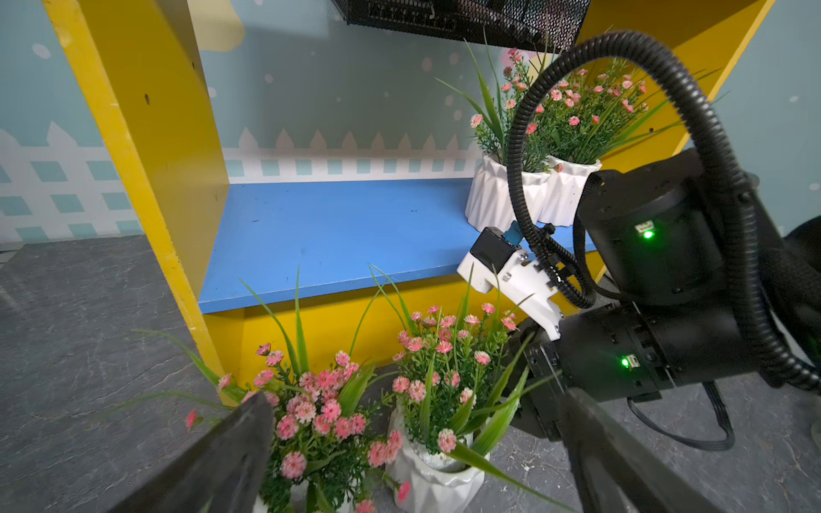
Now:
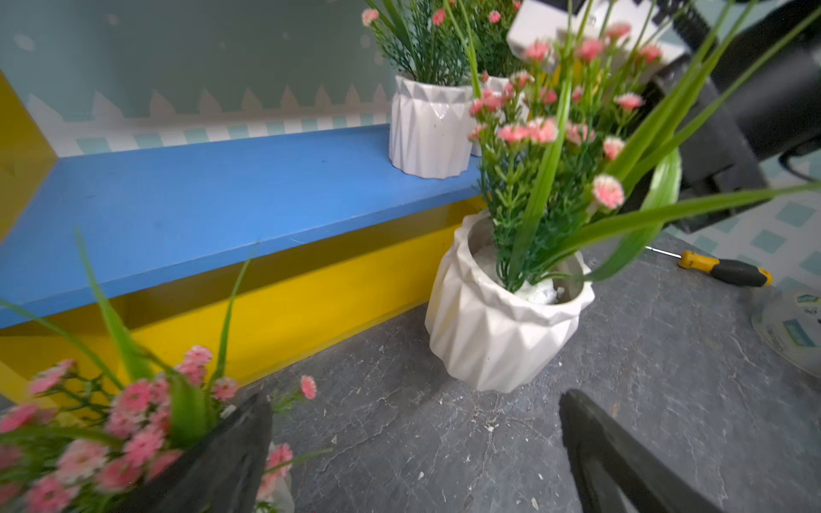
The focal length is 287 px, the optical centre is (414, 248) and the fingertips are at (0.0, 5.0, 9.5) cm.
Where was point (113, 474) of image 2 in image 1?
[320, 423]
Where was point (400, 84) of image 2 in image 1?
[486, 162]
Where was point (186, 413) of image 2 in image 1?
[352, 396]
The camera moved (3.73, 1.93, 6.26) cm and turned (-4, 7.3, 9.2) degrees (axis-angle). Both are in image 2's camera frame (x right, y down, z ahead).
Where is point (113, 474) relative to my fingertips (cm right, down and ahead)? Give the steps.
In image 1: (320, 423)
Lens distortion: small
Corrected for the turn = (320, 423) rotated by (4, -7.3, -9.2) degrees = (311, 419)
Shift in x = 311 - 113 = 198 px
Pixels from centre = 311 - 414 = -103 px
Depth = (focal length · move right - pixels from centre · move ahead) / shift = (287 · 3.73 - (-103) · 6.26) / 198 = (1070.51 - (-644.78)) / 198 = 1715.29 / 198 = 8.7 cm
Right of the camera ≈ -9.1 cm
Down from the camera ≈ 6.4 cm
From the fingertips = (right, down, depth) - fingertips = (-9.1, 6.4, 8.7) - (0.0, 5.0, 9.5) = (-9.1, 1.4, -0.8) cm
If I closed now, would that point be between the fingertips? no
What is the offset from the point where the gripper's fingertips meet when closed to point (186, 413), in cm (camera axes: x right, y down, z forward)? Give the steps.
In image 1: (352, 396)
Lens distortion: small
Corrected for the turn = (352, 396) rotated by (4, -7.3, -9.2) degrees = (339, 386)
Shift in x = 339 - 186 = 153 px
Pixels from centre = 339 - 414 = -75 px
Depth = (focal length · move right - pixels from centre · move ahead) / shift = (287 · 3.73 - (-75) · 6.26) / 153 = (1070.51 - (-469.5)) / 153 = 1540.01 / 153 = 10.1 cm
Right of the camera ≈ -8.0 cm
Down from the camera ≈ 5.4 cm
From the fingertips = (right, down, depth) - fingertips = (-8.0, 5.4, 10.1) - (0.0, 5.0, 9.5) = (-8.0, 0.4, 0.6) cm
If I closed now, would that point be between the fingertips? no
